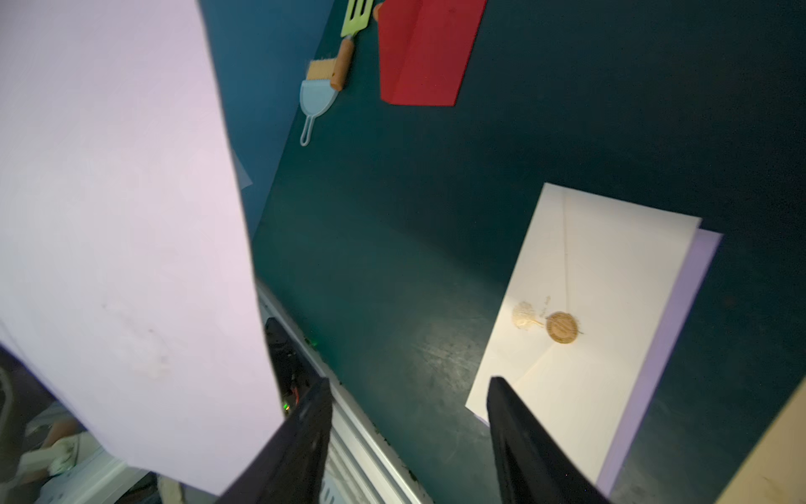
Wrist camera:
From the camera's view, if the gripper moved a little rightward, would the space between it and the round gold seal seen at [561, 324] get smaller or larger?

Smaller

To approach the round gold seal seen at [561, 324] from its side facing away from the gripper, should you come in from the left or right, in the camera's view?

Right

